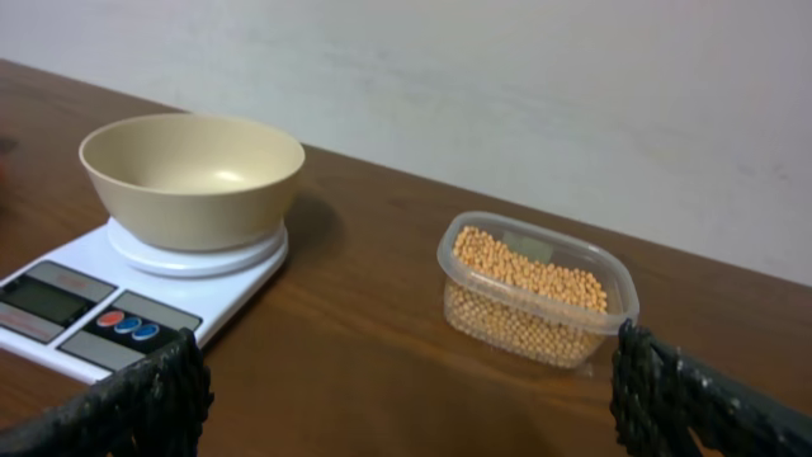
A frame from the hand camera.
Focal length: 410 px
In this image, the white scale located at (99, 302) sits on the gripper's left.
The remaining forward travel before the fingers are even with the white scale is 16.7 cm.
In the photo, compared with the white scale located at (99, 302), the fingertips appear lower.
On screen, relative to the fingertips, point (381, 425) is lower.
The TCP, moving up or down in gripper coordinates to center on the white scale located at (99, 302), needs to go 9.8 cm down.
